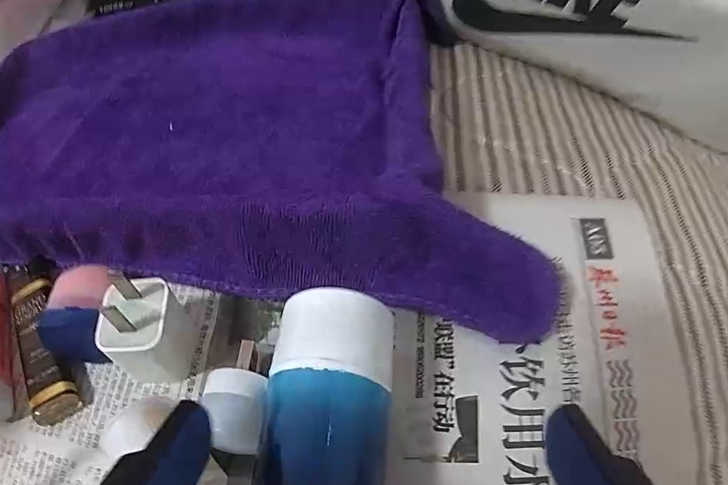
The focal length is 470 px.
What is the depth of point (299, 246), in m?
0.156
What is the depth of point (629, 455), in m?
0.132
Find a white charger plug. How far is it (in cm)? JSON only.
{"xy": [140, 332], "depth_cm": 13.8}
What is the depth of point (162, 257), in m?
0.167
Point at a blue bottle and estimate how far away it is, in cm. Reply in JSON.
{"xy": [323, 427], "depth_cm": 11.5}
